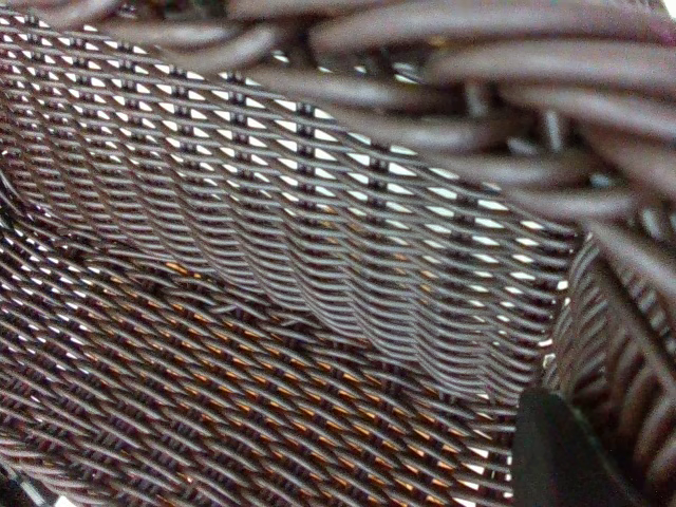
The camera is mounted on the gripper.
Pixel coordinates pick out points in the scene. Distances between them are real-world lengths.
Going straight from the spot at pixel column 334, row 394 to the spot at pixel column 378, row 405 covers 2 centimetres.
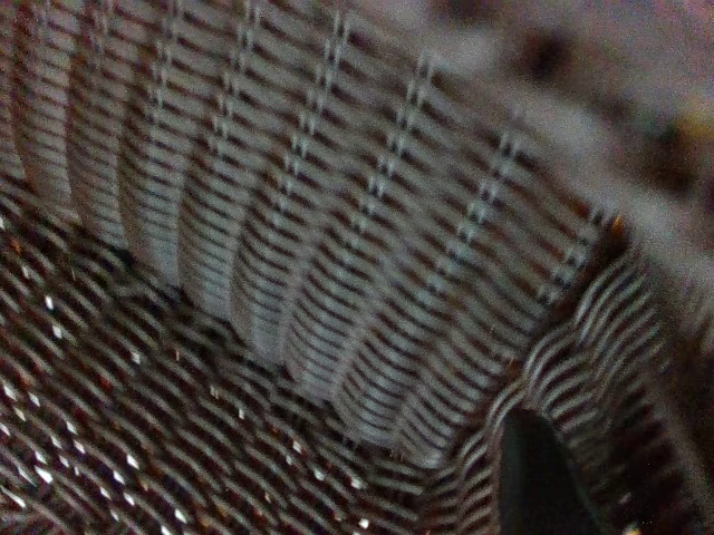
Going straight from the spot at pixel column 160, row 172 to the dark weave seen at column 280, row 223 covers 5 centimetres.
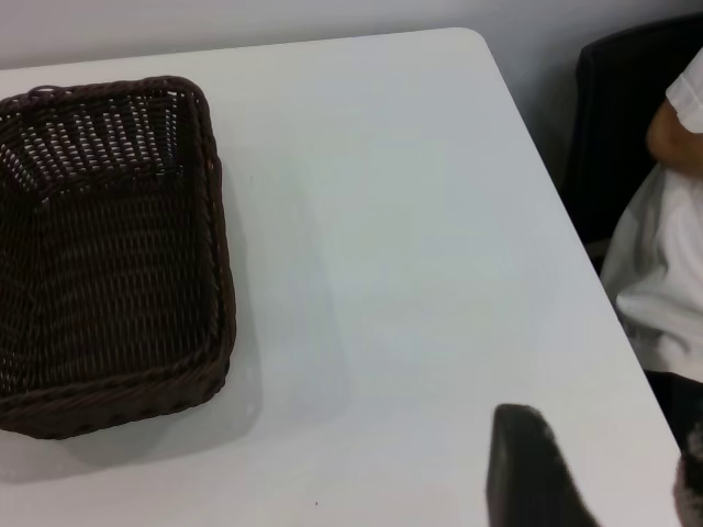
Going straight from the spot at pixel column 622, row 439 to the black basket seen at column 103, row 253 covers 44 centimetres.
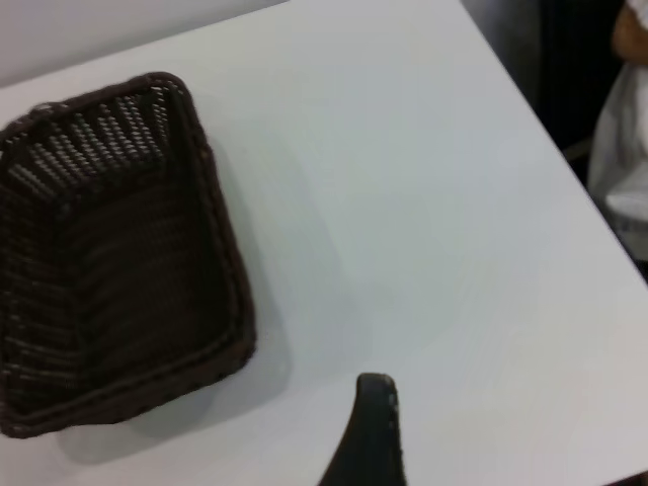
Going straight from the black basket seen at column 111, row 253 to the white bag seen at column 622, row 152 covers 61 centimetres.
